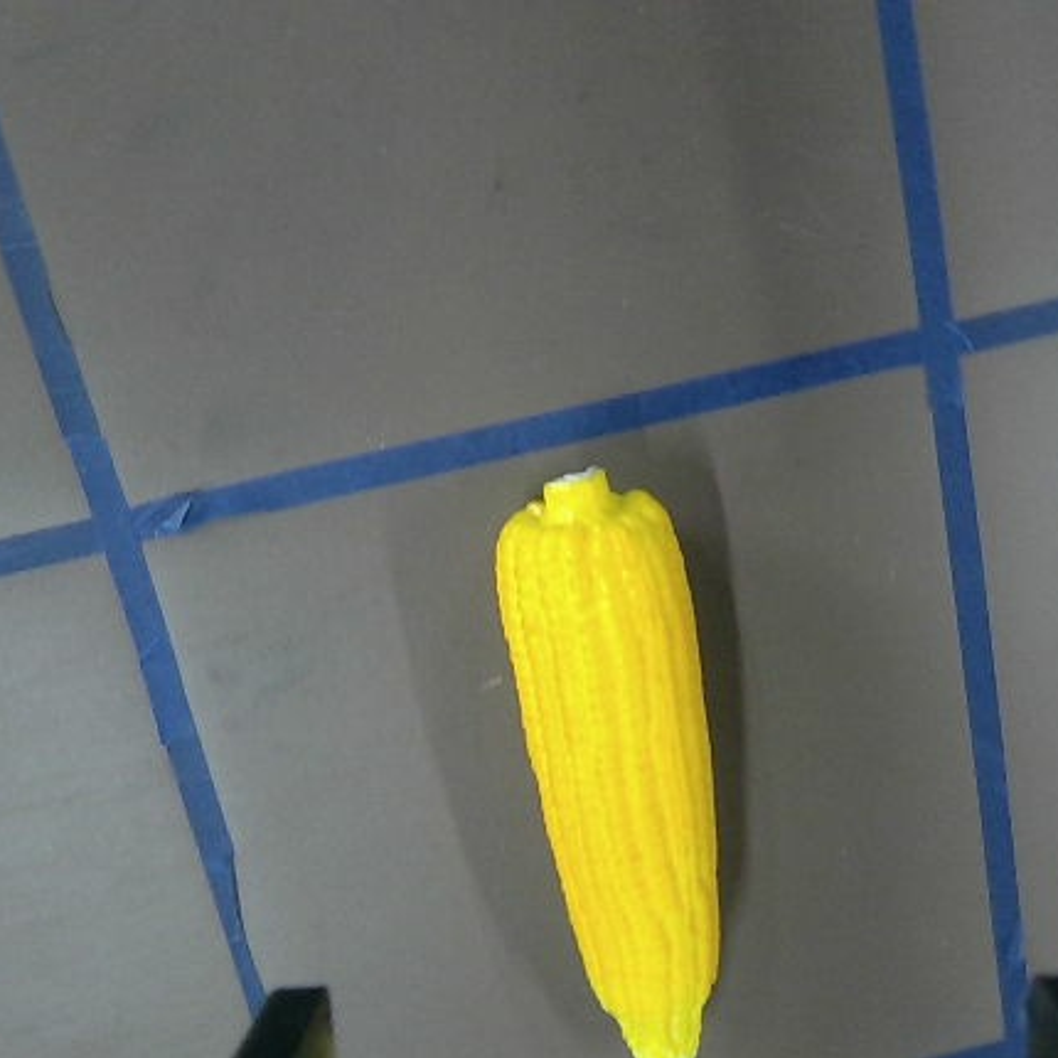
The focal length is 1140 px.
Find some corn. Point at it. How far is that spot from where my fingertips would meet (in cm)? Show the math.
Where the fingertips would meet: pixel (673, 1005), depth ≈ 16.0 cm
Corn: pixel (608, 786), depth ≈ 29.9 cm
Ahead = object depth - fingertip depth = 29.9 - 16.0 = 13.9 cm
Right of the fingertips ≈ -0.6 cm
Down from the fingertips ≈ -0.8 cm
Distance = √(ahead² + right² + down²) = √(13.9² + (-0.6)² + (-0.8)²) = 13.9 cm
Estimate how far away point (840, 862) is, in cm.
36.3
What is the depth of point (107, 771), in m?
0.328
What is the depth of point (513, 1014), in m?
0.364
